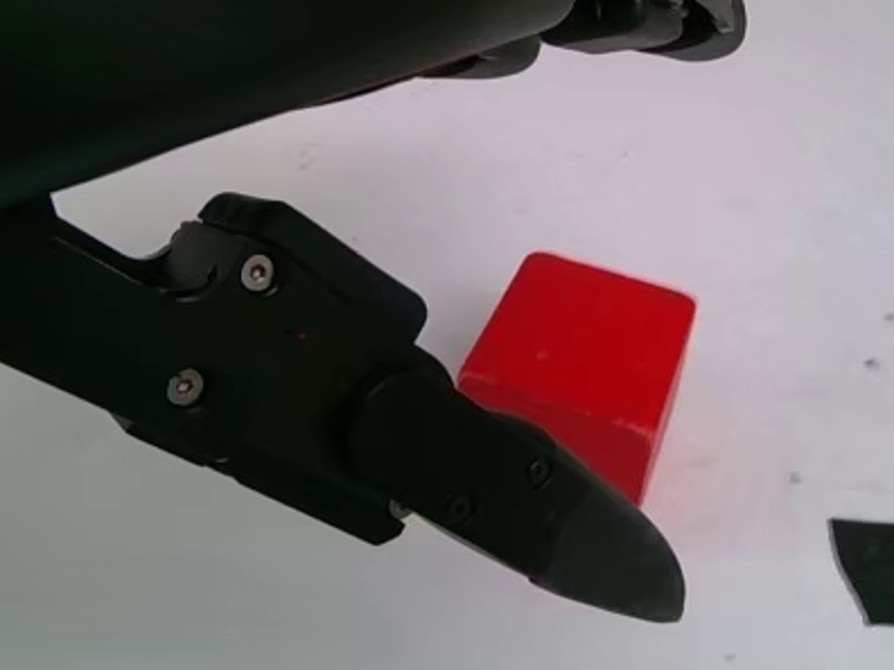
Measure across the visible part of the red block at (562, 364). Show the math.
Actual size ≈ 4.7 cm
Edge pixels: (480, 336), (670, 402)
Apparent size = √((670 − 480)² + (402 − 336)²) = 201 px
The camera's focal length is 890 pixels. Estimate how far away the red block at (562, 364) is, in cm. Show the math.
Distance = focal length × actual size / apparent size = 890 × 4.7 / 201 = 20.8 cm
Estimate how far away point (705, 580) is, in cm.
21.9
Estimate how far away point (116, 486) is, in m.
0.230
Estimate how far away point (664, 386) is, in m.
0.201
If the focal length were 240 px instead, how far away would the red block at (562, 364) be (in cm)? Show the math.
Distance = focal length × actual size / apparent size = 240 × 4.7 / 201 = 5.6 cm
